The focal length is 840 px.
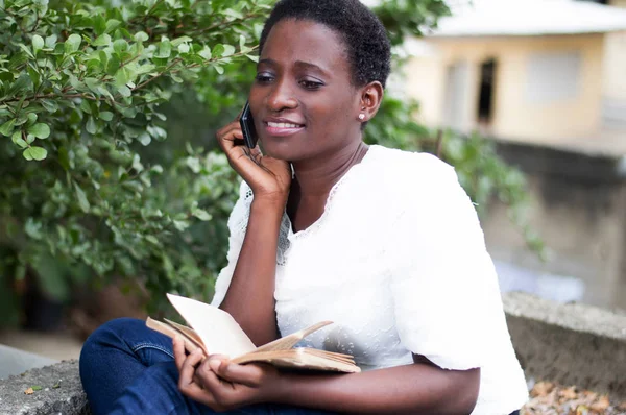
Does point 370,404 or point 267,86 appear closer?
point 370,404

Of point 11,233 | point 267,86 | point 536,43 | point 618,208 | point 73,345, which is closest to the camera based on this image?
point 267,86

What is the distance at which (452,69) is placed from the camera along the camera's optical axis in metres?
14.5

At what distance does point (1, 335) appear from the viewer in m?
7.04

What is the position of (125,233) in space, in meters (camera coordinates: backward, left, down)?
(-2.94, 0.65, 0.09)

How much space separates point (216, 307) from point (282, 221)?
0.31 m

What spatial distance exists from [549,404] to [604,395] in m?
0.23

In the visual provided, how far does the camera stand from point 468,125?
14.4 m

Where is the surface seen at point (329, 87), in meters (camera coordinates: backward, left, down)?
(-2.19, -0.04, -0.31)

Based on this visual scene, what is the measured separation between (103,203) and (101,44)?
0.81 meters

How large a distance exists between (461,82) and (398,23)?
1098 centimetres

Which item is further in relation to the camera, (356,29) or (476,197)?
(476,197)

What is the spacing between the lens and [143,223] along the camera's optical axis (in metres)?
2.97

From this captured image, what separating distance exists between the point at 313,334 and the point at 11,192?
5.98ft

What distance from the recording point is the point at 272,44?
7.39 ft

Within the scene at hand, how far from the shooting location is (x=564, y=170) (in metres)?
9.56

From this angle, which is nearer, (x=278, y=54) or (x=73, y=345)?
(x=278, y=54)

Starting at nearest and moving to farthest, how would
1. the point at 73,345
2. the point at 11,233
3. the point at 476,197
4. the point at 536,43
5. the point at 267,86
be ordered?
the point at 267,86 → the point at 11,233 → the point at 476,197 → the point at 73,345 → the point at 536,43

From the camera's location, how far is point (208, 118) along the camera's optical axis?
179 inches

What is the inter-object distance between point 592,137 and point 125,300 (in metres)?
8.58

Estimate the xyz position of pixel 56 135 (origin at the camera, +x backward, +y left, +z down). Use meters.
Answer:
(-2.81, 0.85, -0.24)

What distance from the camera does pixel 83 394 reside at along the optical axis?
2.47 m

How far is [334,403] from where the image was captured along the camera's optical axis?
6.28ft
